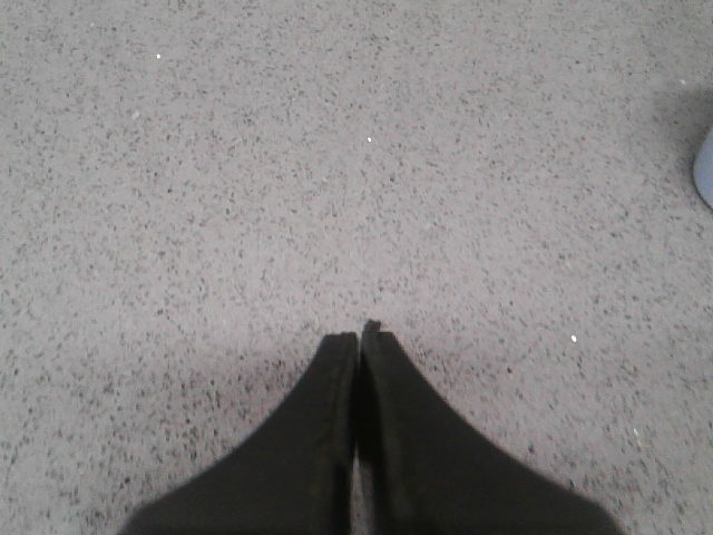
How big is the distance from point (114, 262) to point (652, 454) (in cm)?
25.6

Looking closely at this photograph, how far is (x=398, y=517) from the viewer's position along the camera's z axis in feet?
0.200

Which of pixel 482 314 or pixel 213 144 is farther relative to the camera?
pixel 213 144

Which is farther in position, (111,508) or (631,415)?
(631,415)

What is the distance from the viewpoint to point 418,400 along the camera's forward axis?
8.9 cm

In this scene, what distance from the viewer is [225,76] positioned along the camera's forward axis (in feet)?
1.046

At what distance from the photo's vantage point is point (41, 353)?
0.791 feet

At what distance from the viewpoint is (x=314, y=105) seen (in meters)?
0.312

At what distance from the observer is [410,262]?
0.883ft

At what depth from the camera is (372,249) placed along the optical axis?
0.272 meters

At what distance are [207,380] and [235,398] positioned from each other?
0.015 metres

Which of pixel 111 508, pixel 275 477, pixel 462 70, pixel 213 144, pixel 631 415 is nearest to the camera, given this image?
pixel 275 477

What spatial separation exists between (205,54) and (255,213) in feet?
0.376

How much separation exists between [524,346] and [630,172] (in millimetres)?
122

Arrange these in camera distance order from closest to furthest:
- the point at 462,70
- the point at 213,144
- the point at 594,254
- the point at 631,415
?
1. the point at 631,415
2. the point at 594,254
3. the point at 213,144
4. the point at 462,70

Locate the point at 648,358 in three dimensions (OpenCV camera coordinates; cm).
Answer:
(13.4, 5.3, 25.3)

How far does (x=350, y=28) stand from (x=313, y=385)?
29.3 cm

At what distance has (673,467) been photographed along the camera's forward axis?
232mm

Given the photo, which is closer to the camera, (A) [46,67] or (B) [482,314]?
(B) [482,314]

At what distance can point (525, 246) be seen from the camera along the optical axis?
0.276 meters

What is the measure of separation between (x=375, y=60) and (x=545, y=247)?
150 millimetres

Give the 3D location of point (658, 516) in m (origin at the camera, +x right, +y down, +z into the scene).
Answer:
(0.122, 0.111, 0.223)

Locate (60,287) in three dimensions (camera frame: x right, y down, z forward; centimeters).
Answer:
(-13.8, 2.1, 25.6)
